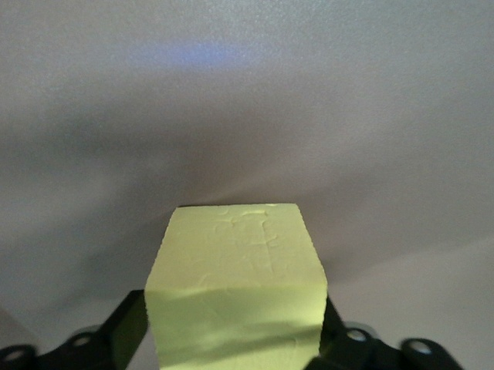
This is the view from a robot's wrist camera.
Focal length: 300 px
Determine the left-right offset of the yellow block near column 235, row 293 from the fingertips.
Right: 6 millimeters
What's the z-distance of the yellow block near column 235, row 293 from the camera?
Approximately 99 millimeters
